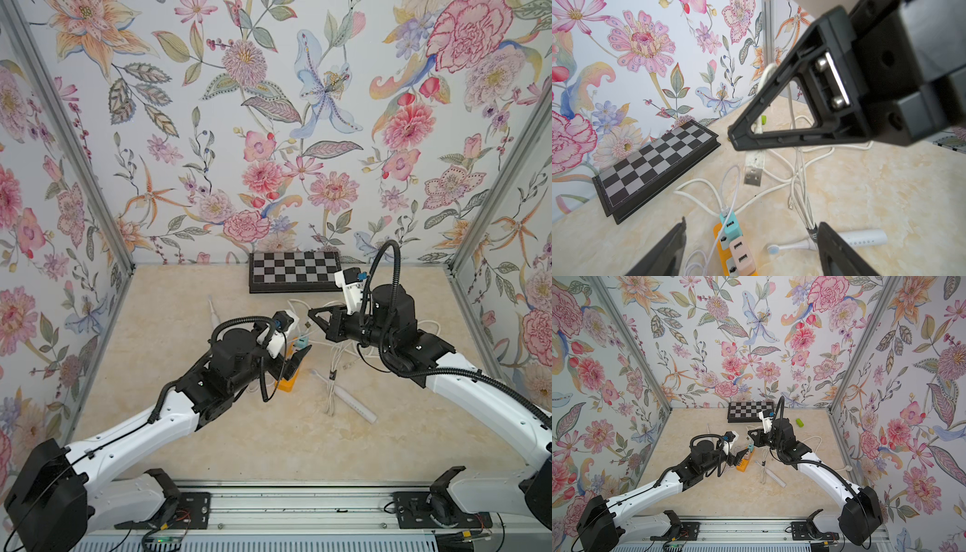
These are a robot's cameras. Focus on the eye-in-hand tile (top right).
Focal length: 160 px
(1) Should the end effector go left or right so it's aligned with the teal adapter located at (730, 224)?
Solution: Left.
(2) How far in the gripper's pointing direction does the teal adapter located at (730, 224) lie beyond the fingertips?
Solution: Looks like 12.0 cm.
